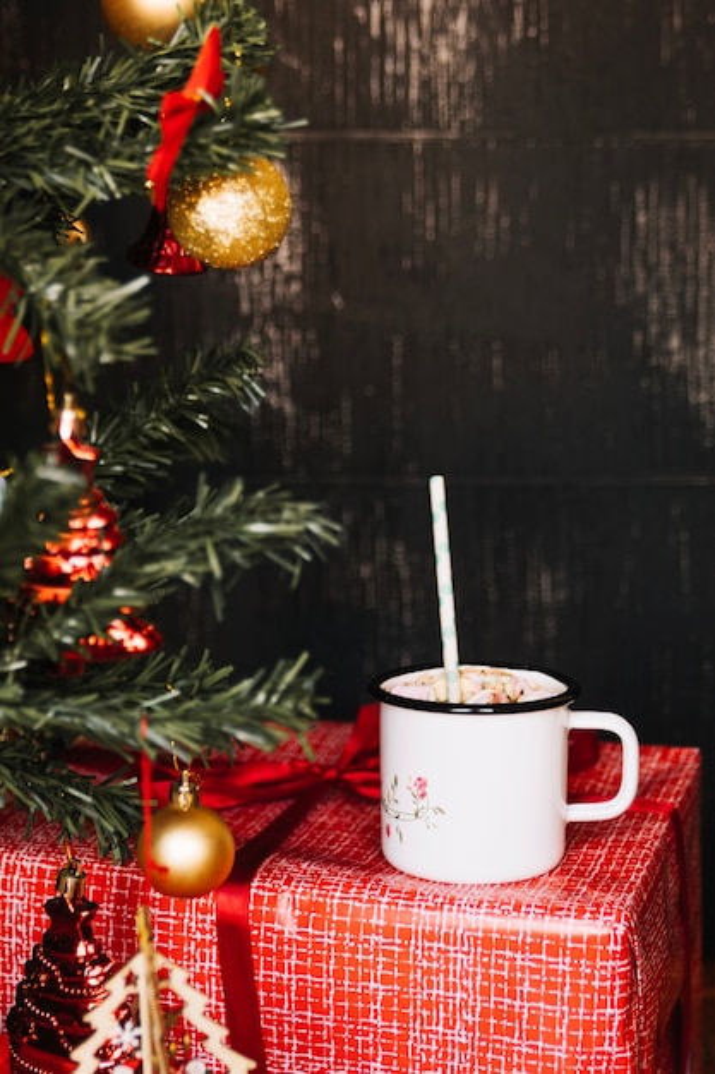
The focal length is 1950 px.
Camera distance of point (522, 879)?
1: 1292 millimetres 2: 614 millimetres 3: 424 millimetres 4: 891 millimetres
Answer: 4
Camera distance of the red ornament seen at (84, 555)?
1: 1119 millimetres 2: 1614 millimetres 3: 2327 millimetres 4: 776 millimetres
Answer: 4
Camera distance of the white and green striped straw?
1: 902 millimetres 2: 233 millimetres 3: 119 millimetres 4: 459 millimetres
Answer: 1
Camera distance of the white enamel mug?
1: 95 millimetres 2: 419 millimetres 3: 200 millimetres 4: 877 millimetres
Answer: 4
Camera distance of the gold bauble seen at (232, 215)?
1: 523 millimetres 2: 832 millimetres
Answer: 2
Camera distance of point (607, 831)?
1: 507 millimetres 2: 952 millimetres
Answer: 2
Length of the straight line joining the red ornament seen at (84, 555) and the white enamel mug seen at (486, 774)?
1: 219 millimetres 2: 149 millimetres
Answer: 1
